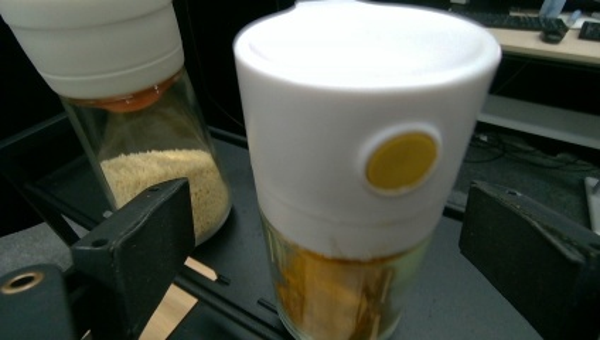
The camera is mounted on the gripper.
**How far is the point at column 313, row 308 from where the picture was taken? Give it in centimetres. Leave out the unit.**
10.6

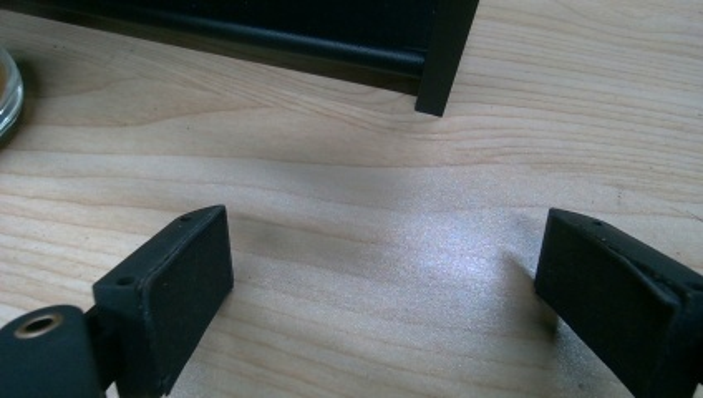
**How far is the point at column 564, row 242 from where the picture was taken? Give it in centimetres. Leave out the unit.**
8.6

